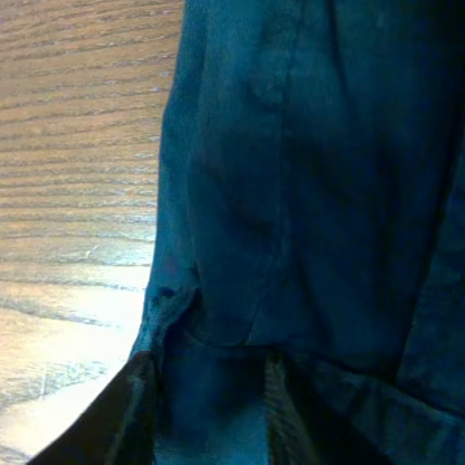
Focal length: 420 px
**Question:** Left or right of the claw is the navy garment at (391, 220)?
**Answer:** right

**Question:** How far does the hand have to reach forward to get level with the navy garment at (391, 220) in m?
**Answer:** 0.041

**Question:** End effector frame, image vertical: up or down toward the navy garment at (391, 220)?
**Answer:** up

